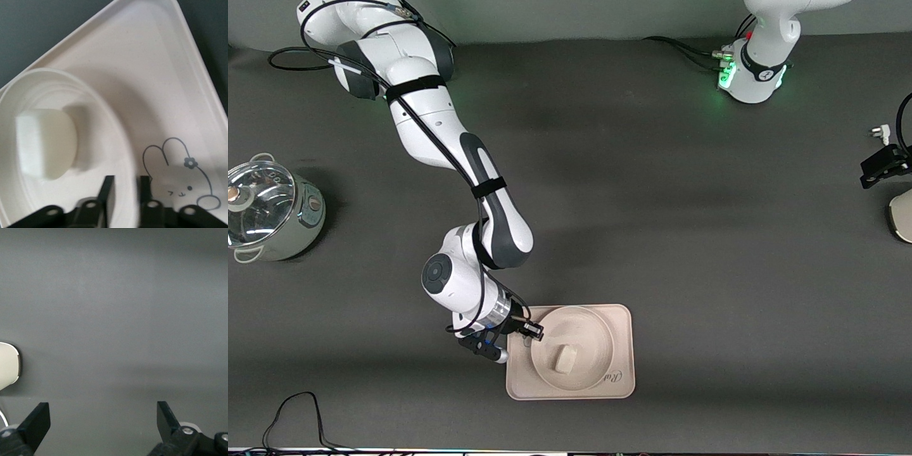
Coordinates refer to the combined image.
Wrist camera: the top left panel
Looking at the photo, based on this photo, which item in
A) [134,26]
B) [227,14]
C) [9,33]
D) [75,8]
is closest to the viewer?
[227,14]

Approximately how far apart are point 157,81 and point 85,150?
0.321ft

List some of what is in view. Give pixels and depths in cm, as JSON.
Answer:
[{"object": "tray", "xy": [179, 87], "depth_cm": 16.6}, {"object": "plate", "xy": [102, 148], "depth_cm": 20.6}, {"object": "bun", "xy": [45, 142], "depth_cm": 18.7}]

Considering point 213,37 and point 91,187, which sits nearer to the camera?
point 213,37

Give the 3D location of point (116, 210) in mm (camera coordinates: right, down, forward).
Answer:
(3, 89, 201)

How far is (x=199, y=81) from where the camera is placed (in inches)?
6.20

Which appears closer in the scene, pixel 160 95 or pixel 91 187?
pixel 160 95

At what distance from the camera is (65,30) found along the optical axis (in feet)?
0.736

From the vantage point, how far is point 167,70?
6.71 inches

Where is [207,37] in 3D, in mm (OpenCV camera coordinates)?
(70, -57, 156)

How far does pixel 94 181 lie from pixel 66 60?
12.3cm

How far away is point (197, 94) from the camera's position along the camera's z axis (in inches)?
6.26

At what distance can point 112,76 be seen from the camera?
0.197 m

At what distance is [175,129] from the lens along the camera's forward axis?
0.557ft

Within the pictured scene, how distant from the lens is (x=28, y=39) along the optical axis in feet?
0.827

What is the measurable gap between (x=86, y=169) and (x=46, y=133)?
0.056 m

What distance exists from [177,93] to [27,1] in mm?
197

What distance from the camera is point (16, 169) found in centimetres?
26.3
